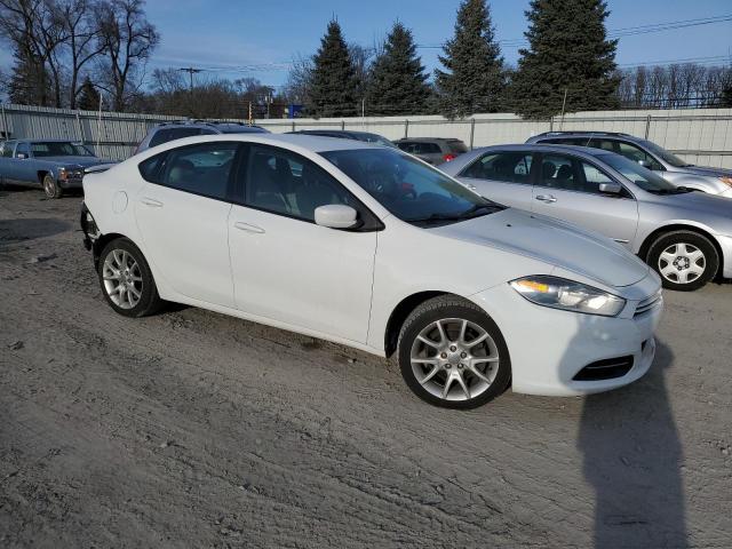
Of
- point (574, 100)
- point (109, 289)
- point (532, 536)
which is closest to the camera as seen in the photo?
point (532, 536)

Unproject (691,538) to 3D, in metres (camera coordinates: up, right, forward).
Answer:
(-1.15, 1.42, 2.45)

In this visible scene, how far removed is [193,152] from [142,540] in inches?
122

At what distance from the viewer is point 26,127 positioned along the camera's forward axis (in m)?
23.1

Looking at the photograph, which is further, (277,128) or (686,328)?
(277,128)

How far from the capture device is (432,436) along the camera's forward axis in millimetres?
3229

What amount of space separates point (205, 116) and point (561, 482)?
2413 inches

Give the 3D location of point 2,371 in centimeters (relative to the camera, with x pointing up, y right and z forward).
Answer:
(-67, -251, 388)

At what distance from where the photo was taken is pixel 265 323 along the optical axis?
4188mm

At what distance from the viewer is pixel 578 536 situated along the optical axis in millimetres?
2451

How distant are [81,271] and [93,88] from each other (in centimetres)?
5815

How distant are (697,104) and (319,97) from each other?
27441mm

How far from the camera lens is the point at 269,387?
3787 mm

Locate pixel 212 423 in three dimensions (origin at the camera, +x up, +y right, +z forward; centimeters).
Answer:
(-88, -90, 331)

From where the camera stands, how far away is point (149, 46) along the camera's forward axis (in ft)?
184

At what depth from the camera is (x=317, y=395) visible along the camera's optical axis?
3697 millimetres

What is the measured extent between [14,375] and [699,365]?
4966 mm

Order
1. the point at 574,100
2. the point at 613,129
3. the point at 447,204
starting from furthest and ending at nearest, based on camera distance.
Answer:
the point at 574,100
the point at 613,129
the point at 447,204

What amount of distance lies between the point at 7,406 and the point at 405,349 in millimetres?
2448

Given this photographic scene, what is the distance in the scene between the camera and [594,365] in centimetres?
329

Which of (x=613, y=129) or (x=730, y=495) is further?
(x=613, y=129)

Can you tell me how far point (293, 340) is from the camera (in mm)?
4605

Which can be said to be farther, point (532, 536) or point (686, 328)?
point (686, 328)
